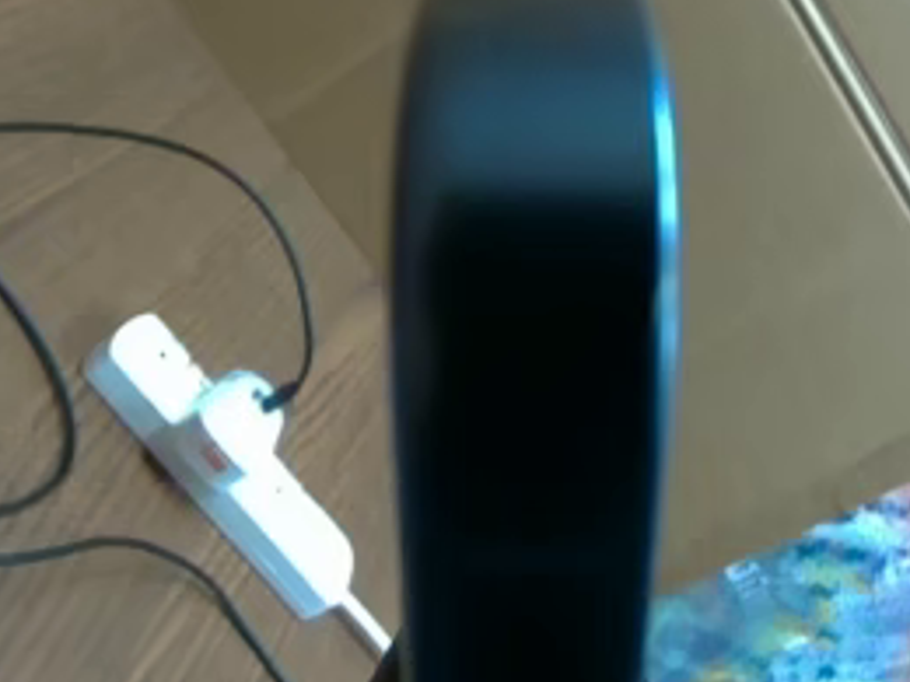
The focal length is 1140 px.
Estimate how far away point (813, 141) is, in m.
0.954
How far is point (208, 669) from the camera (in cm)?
59.2
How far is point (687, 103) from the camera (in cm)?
95.1
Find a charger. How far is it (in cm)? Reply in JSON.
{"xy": [208, 424], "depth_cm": 61.8}
